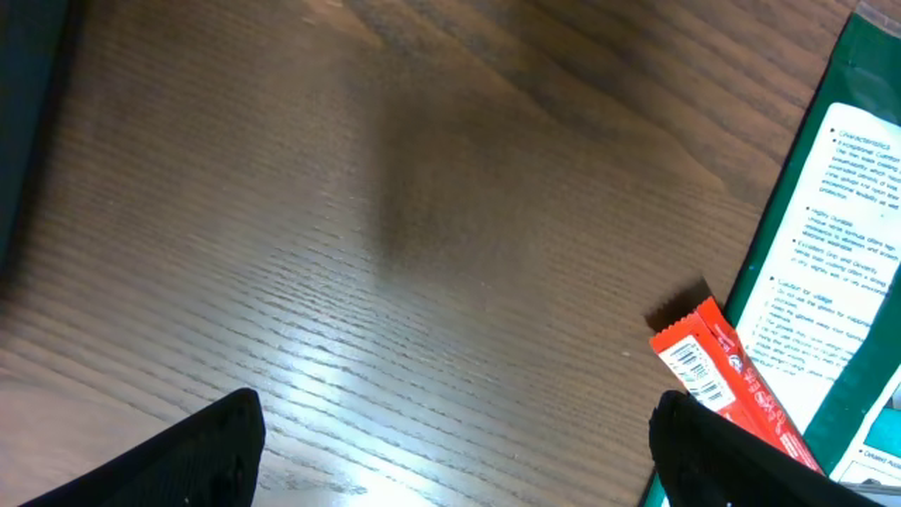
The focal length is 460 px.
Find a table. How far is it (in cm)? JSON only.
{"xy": [325, 380], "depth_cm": 19.9}
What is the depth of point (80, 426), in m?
0.195
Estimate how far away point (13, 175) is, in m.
0.175
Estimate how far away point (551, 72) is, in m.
0.190
